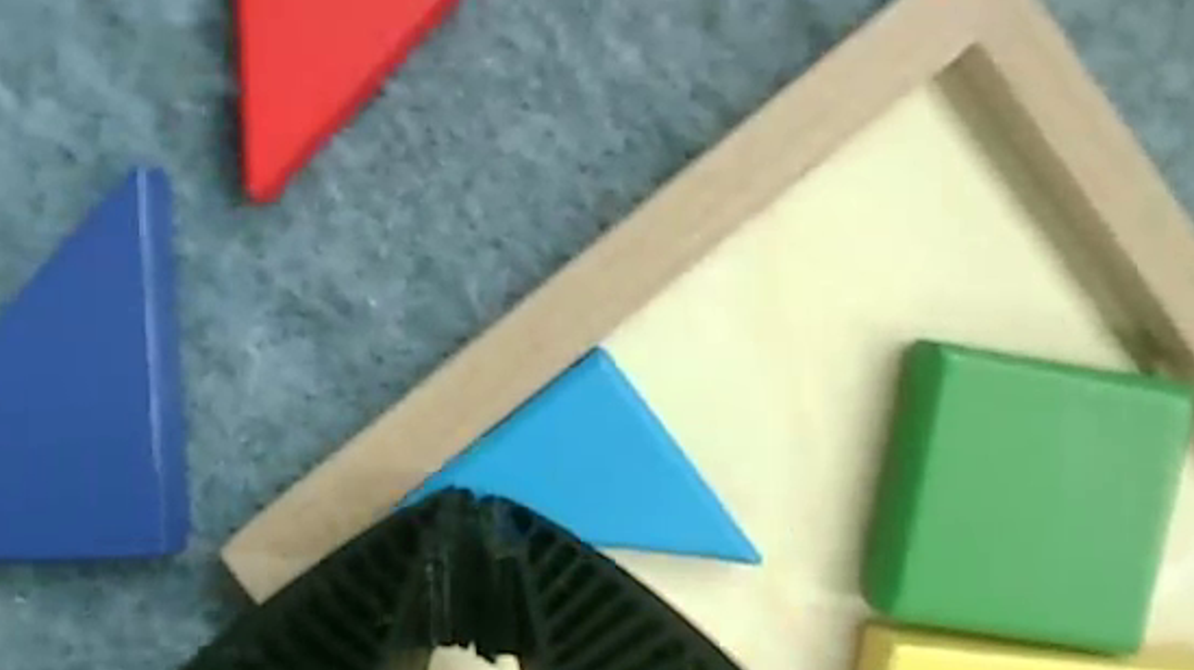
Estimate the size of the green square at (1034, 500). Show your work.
Real size ≈ 3.6 cm
Opposite edges: (883, 476), (1167, 521)
Size in pixels = sqrt((1167 - 883)^2 + (521 - 476)^2) = 288 px
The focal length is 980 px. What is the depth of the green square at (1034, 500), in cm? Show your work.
Distance from the camera = focal length * real size / size in pixels = 980 * 3.6 / 288 = 12.2 cm
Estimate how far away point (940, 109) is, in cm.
12.8
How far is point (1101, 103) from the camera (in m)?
0.123
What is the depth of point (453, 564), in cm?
10.9
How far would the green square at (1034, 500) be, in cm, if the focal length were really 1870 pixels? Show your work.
Distance from the camera = focal length * real size / size in pixels = 1870 * 3.6 / 288 = 23.4 cm
